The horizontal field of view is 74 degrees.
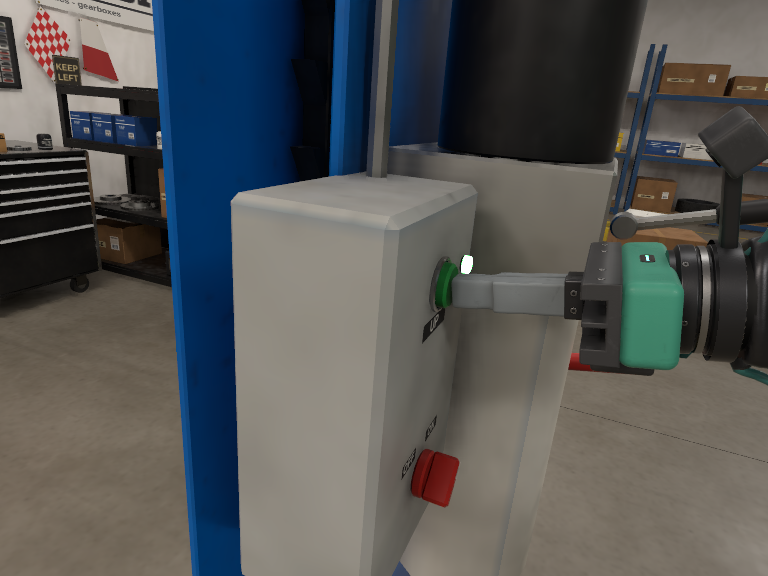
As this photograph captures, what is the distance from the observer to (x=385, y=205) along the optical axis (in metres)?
0.296

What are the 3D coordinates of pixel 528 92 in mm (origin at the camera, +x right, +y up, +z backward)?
(118, 160, -417)

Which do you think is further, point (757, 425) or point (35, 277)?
point (35, 277)

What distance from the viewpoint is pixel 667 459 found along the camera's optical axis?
2387mm

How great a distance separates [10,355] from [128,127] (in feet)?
5.860

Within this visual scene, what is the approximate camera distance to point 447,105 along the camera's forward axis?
47.8 centimetres

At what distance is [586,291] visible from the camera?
0.874 feet

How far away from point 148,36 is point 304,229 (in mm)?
5909

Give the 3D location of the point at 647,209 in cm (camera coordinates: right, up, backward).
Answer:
(449.7, 134.0, -868.9)

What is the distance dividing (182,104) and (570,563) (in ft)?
6.326

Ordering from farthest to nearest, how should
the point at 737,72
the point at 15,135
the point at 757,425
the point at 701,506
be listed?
the point at 737,72 > the point at 15,135 > the point at 757,425 > the point at 701,506

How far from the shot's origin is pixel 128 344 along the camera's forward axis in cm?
307.4

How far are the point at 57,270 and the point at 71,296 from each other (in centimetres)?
26.7

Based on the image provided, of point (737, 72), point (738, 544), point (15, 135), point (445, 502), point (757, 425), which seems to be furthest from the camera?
point (737, 72)

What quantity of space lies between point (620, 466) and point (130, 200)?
403.0 centimetres

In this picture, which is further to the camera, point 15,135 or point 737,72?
point 737,72

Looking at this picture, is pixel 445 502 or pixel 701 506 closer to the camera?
pixel 445 502

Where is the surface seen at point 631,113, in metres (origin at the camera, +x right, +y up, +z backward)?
(4.437, 3.129, -9.129)

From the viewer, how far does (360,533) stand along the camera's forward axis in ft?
1.085

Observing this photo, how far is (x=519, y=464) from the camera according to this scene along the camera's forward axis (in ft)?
1.761

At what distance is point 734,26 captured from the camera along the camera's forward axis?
8.217 metres

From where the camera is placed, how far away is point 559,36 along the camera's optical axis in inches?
15.72

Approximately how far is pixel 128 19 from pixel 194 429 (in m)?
5.504
